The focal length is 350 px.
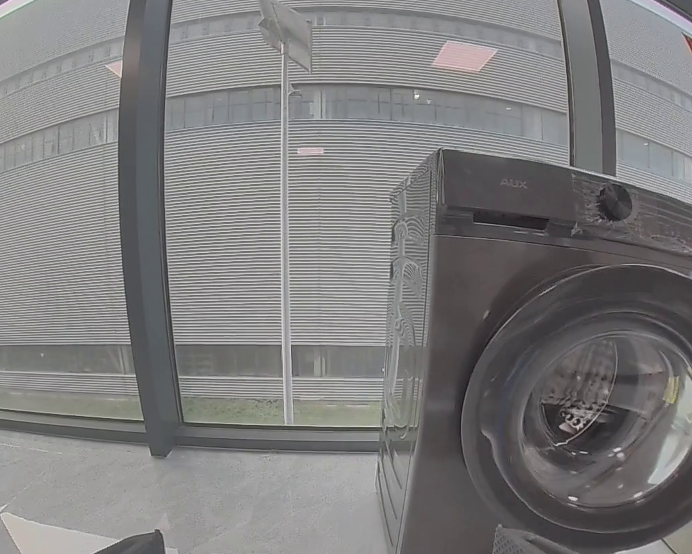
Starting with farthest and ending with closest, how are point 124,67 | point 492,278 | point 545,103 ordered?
point 545,103 > point 124,67 > point 492,278

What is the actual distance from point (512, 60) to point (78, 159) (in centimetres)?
153.4

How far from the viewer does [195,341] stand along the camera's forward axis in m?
1.14

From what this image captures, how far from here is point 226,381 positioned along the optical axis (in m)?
1.16

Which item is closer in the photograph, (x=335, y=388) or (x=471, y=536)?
(x=471, y=536)

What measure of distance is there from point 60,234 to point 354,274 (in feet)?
3.55

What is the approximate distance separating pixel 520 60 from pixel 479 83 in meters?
0.20

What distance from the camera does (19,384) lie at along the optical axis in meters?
1.11

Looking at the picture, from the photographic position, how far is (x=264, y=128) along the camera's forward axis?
3.615ft

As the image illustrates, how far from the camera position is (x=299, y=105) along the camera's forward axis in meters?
1.10

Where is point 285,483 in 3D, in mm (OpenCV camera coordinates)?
(-181, 614, 923)

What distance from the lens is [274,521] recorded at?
2.458ft

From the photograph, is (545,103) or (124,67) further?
(545,103)

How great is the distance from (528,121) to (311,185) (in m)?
0.77

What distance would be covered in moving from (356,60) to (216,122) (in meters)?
0.48

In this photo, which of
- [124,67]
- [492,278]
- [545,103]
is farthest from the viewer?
[545,103]

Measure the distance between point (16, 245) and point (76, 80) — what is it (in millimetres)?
668

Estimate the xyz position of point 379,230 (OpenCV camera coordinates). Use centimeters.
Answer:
(10.5, -15.0, 114.1)

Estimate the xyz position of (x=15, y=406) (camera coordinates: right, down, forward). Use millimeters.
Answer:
(-1498, 499, 1112)

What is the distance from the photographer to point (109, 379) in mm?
1127

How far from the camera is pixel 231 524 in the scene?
0.73 meters

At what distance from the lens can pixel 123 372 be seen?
1.13 metres

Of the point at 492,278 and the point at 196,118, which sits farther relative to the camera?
the point at 196,118
